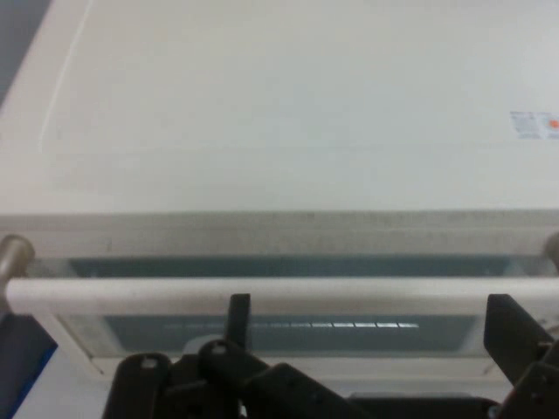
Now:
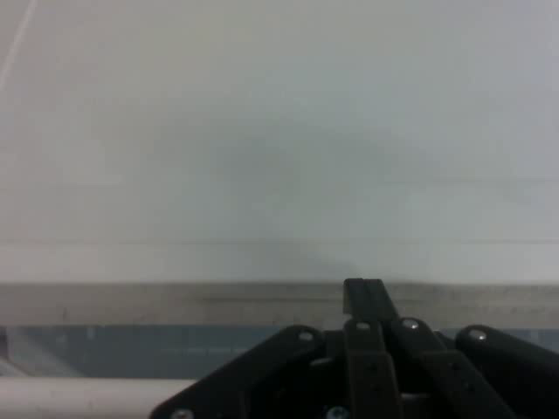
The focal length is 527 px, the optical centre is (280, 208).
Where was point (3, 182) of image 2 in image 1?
[65, 147]
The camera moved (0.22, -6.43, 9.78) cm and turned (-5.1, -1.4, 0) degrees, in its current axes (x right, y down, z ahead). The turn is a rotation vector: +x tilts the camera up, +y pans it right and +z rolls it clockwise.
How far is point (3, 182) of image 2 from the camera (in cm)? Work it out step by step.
Same point in image 1: (65, 147)
Lens distortion: small
With the camera's turn undone = (65, 147) rotated by (5.1, 1.4, 0) degrees = (77, 100)
Parallax in y = 100 − 182 = -82 px
Pixels from centre = 100 − 208 = -108 px
Depth = (focal length × move down − pixels from centre × move ahead) ÷ parallax = (527 × (-6.43) − (-108) × 9.78) ÷ (-82) = (-3388.61 − (-1056.24)) ÷ (-82) = -2332.37 ÷ (-82) = 28.4 cm
